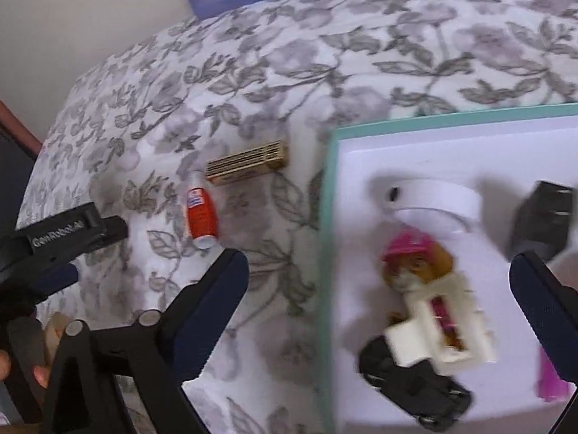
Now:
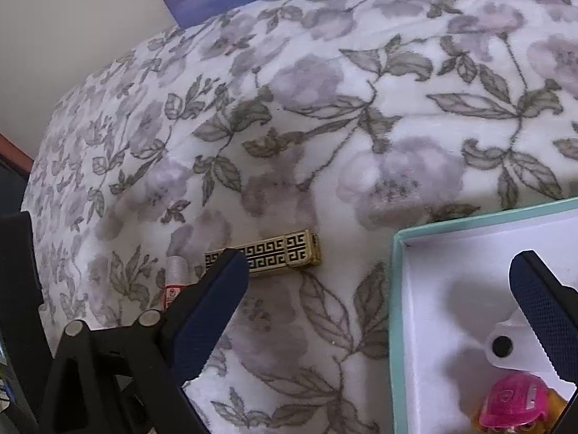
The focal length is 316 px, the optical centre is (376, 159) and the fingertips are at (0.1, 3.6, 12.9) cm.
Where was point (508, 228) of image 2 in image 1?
[416, 140]
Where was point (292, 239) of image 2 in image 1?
[270, 146]
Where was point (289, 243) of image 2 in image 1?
[268, 149]
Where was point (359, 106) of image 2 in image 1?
[326, 70]
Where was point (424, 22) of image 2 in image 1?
[381, 16]
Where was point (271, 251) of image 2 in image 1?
[255, 155]
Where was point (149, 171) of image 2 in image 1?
[168, 118]
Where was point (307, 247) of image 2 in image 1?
[279, 152]
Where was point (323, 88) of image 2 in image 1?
[303, 59]
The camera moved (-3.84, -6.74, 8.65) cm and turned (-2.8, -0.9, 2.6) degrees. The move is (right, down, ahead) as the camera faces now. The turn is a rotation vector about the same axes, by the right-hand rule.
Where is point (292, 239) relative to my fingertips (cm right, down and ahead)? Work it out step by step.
In image 1: (270, 146)
Lens distortion: small
With the camera's turn undone = (270, 146) rotated by (2.8, 0.9, -2.6) degrees = (274, 135)
Shift in y = 135 - 239 = -104 px
Pixels from centre = 135 - 159 = -24 px
Depth = (focal length * move down - pixels from centre * move ahead) / shift = (316 * (-6.74) - (-24) * 8.65) / (-104) = (-2129.84 - (-207.6)) / (-104) = -1922.24 / (-104) = 18.5 cm
Right of the camera: about -5.2 cm
Down from the camera: about 4.9 cm
From the fingertips = (right, down, depth) - fingertips = (-5.2, 4.9, 18.5) - (0.1, 3.6, 12.9) = (-5.3, 1.3, 5.6) cm
Would closing now pinch that exact spot? no
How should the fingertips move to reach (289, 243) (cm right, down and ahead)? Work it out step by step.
In image 1: (268, 149)
Lens distortion: small
With the camera's turn undone = (268, 149) rotated by (2.8, 0.9, -2.6) degrees = (273, 138)
Shift in y = 138 - 243 = -105 px
Pixels from centre = 138 - 159 = -21 px
Depth = (focal length * move down - pixels from centre * move ahead) / shift = (316 * (-6.74) - (-21) * 8.65) / (-105) = (-2129.84 - (-181.65)) / (-105) = -1948.19 / (-105) = 18.6 cm
Right of the camera: about -5.4 cm
Down from the camera: about 5.2 cm
From the fingertips = (right, down, depth) - fingertips = (-5.4, 5.2, 18.6) - (0.1, 3.6, 12.9) = (-5.5, 1.6, 5.7) cm
Would closing now pinch that exact spot? no
